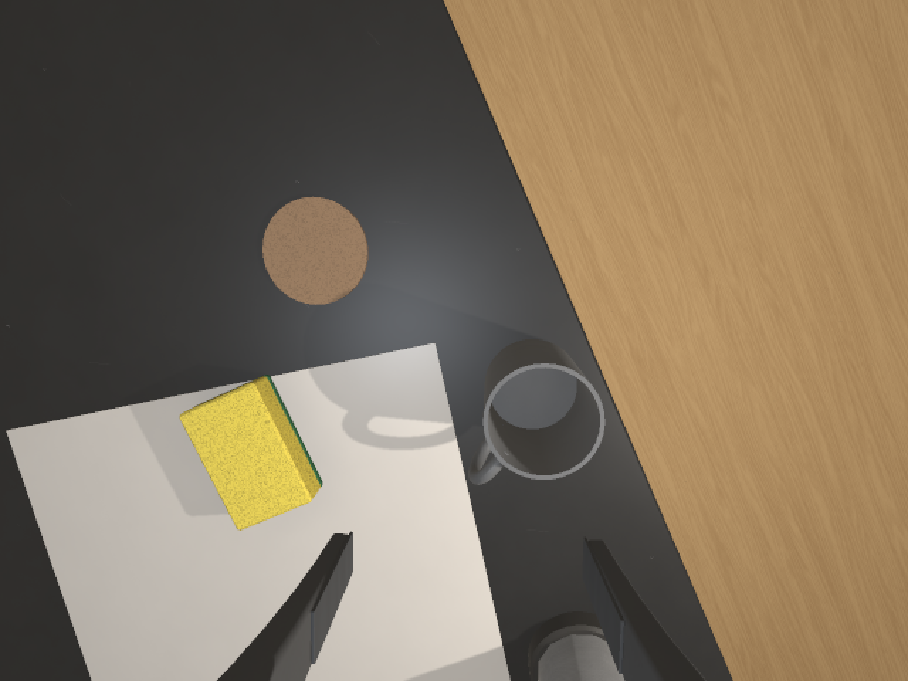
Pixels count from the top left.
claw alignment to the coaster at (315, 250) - 0.126 m to the left, 0.103 m up
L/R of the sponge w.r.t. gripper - Left
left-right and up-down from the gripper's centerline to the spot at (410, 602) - 0.053 m to the left, 0.210 m down
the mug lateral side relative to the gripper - Right
